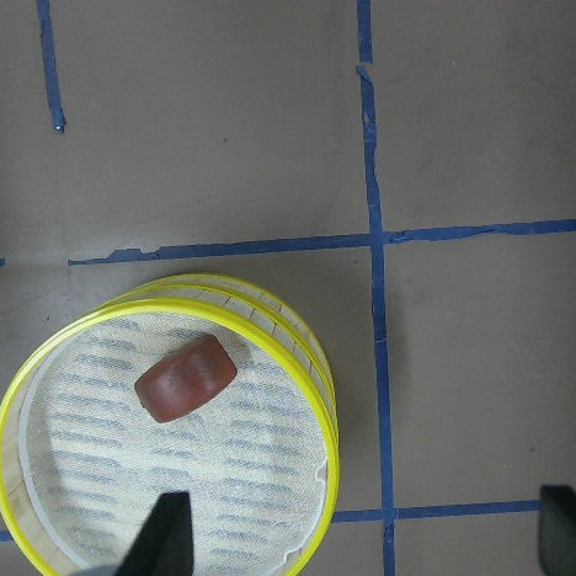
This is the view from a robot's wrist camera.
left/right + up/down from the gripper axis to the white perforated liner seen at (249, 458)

left by 61 mm and down by 82 mm

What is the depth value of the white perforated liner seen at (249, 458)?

approx. 399 mm

